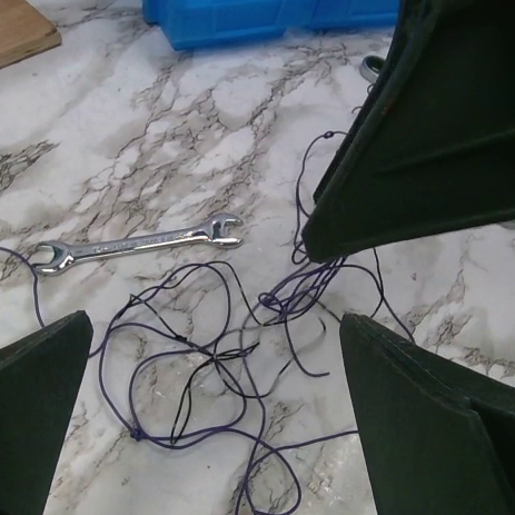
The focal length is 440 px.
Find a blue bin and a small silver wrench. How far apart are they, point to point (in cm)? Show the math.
Blue bin: at (192, 22), depth ≈ 38.1 cm
Small silver wrench: at (209, 233), depth ≈ 32.6 cm
Gap across the image ≈ 19.1 cm
Depth gap = 38.1 − 32.6 = 5.5 cm
Total distance = √(gap across the image² + depth gap²) = √(19.1² + 5.5²) = 19.9 cm
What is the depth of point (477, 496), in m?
0.071
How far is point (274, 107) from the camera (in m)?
0.408
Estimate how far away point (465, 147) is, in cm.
12.6
